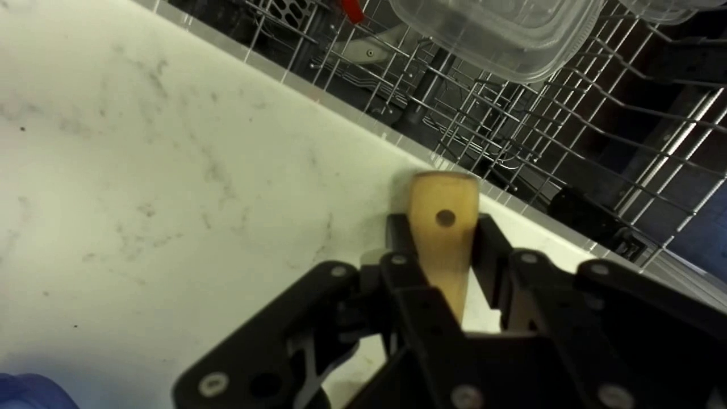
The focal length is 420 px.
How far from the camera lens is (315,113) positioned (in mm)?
157

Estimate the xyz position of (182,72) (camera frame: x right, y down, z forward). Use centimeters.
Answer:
(-6.6, -4.8, 15.0)

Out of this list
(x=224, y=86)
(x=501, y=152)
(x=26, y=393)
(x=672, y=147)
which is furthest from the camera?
(x=501, y=152)

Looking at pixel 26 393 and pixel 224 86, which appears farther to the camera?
pixel 26 393

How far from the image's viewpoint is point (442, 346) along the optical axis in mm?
83

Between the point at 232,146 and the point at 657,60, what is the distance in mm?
572

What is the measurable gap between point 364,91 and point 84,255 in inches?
16.31

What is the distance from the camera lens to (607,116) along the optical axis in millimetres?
560

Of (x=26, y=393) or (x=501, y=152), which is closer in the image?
(x=26, y=393)

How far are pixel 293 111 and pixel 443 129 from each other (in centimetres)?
41.4

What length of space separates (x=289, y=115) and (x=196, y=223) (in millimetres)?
60

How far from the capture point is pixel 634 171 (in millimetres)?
488

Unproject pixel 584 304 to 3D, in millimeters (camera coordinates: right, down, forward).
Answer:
(51, 23, 98)

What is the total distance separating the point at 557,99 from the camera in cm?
55.3

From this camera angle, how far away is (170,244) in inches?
6.87

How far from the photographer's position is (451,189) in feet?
0.51

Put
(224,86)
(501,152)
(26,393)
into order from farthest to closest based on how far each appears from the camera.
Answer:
(501,152) > (26,393) > (224,86)

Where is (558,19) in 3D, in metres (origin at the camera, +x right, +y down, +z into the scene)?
(0.187, -0.182, 0.407)

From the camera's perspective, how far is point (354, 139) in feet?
0.53

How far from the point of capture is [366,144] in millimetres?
161

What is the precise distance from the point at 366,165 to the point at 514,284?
7.3 cm

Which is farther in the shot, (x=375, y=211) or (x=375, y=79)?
(x=375, y=79)
